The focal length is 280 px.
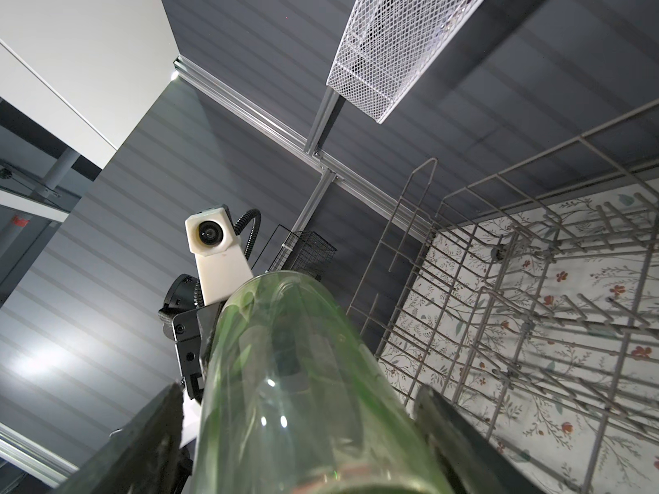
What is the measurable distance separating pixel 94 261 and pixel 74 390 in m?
0.310

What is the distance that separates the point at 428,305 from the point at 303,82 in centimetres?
58.7

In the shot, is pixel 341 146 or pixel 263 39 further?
pixel 341 146

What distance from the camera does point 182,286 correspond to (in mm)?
288

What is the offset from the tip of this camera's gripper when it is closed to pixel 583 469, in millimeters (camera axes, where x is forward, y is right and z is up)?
(232, 275, -170)

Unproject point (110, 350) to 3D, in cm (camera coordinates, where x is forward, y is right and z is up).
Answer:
(67.5, -58.1, -25.5)

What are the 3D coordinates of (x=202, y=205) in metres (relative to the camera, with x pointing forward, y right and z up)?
(0.775, -0.377, 0.115)

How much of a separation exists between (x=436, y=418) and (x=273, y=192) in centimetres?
80.6

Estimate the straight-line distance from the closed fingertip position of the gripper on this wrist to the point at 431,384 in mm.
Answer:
566

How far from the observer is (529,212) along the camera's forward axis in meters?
0.589

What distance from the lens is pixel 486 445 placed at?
2.80 inches

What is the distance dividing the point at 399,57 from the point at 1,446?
3.637 ft

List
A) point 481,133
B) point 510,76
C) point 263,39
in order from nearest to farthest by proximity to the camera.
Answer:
point 510,76, point 481,133, point 263,39

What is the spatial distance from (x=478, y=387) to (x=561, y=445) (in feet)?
0.440

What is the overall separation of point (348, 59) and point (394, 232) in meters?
0.616

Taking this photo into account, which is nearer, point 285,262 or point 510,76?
point 510,76

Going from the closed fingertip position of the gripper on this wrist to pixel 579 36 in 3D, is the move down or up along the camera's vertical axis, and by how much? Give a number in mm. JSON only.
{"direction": "up", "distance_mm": 279}

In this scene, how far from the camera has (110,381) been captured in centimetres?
66.9

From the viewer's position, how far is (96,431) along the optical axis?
0.650 metres

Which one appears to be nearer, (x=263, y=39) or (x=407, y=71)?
(x=407, y=71)

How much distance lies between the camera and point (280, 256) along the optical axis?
0.805 m

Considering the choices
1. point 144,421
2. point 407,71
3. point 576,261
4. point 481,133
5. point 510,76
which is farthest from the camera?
point 481,133

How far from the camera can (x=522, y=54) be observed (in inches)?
15.57

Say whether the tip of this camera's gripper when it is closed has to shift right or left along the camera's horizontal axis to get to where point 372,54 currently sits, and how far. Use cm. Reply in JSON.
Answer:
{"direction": "right", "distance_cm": 6.1}

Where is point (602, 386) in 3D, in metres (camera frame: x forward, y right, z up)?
(0.351, 0.304, -0.146)

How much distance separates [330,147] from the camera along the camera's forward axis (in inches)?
32.64

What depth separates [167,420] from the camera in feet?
0.265
